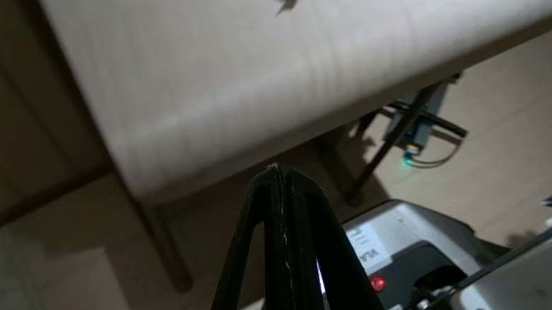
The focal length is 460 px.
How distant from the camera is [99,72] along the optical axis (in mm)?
360

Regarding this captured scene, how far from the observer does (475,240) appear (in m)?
0.95

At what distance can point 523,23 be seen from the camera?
16.76 inches

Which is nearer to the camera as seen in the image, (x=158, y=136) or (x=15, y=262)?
(x=158, y=136)

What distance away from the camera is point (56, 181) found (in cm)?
114.8

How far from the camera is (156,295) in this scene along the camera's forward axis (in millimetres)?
1141

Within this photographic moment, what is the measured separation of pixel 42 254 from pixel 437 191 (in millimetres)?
1063

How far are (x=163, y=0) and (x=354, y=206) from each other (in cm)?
93.9

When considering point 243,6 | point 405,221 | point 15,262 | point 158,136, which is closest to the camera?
point 158,136

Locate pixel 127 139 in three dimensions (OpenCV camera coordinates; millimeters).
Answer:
(-108, -11, 334)

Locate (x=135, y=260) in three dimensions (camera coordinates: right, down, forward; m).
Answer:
(-0.367, 0.275, 1.165)

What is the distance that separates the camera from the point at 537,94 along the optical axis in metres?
1.40

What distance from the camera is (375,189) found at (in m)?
1.25

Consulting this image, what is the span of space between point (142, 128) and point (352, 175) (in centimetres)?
102.5

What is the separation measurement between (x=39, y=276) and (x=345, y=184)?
85.5 cm

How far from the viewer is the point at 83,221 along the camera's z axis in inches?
46.75

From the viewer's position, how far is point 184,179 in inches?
14.18

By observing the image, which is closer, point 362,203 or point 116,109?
point 116,109

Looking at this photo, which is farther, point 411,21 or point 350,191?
point 350,191

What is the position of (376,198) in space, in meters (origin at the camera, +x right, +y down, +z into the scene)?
(0.267, 0.116, 1.236)

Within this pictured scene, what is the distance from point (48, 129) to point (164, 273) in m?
0.46

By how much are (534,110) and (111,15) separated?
1.33 metres

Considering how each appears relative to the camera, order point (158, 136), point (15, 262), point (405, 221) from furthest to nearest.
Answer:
point (15, 262)
point (405, 221)
point (158, 136)
